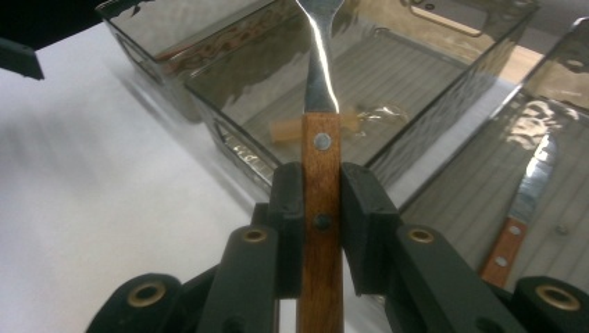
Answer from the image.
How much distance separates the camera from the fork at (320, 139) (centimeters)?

9.7

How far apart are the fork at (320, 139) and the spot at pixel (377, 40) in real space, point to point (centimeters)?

31.1

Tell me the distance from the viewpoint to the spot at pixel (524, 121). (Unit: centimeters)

27.0

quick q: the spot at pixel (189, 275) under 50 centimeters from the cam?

Yes

